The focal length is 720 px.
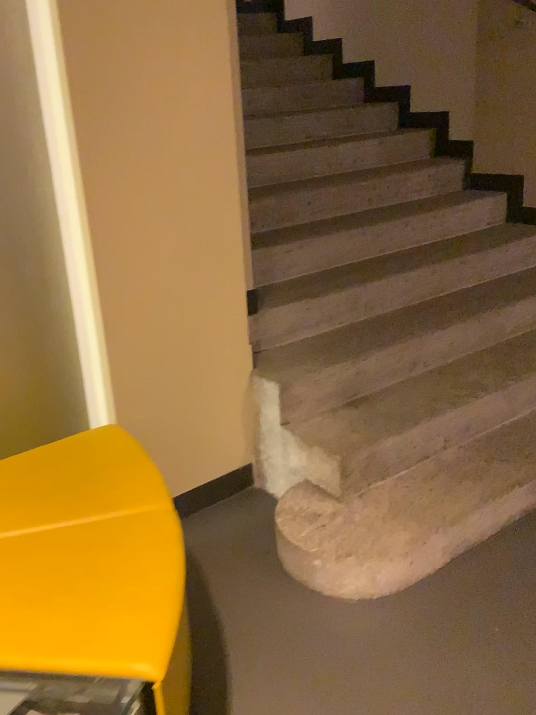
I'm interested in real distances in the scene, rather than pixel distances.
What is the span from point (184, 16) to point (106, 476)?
1335 millimetres

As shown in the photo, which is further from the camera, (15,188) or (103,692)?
(15,188)

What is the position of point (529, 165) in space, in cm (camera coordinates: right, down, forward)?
(135, -99, 372)

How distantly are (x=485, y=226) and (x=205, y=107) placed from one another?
2.04m

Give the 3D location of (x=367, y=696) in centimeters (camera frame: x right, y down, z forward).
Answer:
(24, 82, 178)

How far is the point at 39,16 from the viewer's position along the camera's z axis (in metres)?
1.94

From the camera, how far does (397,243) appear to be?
344 cm

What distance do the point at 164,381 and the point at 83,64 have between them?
1000 millimetres

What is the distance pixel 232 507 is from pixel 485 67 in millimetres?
2737

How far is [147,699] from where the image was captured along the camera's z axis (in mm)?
1264

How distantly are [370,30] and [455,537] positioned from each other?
3.45 metres

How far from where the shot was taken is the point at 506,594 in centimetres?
209

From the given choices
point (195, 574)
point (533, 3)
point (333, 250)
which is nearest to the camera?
point (195, 574)

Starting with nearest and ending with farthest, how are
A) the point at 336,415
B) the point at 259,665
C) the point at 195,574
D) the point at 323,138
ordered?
the point at 259,665
the point at 195,574
the point at 336,415
the point at 323,138

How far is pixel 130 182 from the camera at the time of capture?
2103mm

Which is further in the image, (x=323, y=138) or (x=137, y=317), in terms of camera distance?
(x=323, y=138)

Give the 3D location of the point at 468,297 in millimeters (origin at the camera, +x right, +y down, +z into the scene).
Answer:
(911, -274, 3288)

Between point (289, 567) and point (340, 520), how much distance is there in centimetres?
21

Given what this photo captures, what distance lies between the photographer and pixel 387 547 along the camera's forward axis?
6.98 ft

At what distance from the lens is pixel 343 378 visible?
2.63 m

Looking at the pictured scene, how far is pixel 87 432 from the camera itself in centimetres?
209

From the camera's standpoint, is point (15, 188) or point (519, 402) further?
point (519, 402)

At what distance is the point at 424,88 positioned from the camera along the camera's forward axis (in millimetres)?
4252
